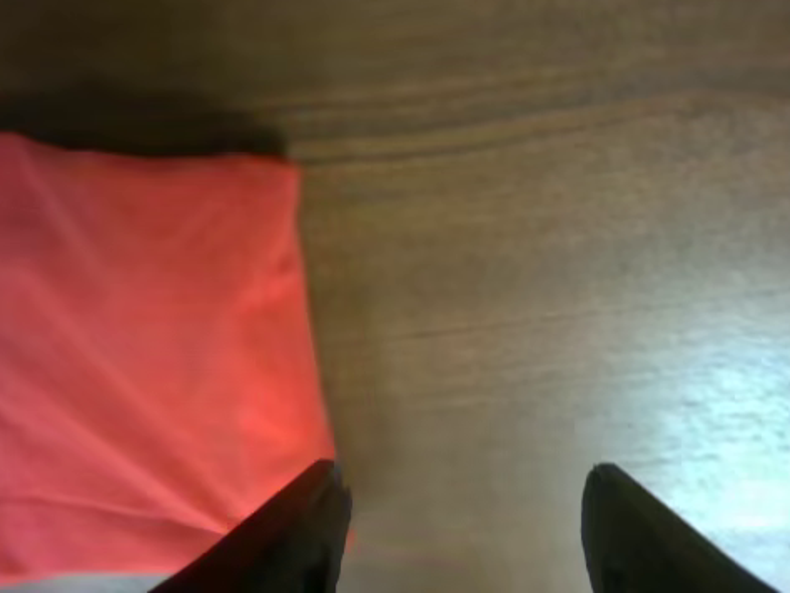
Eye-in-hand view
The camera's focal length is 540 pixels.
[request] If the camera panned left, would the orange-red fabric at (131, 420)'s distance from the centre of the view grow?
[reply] no
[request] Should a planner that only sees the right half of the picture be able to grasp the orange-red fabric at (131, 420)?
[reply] no
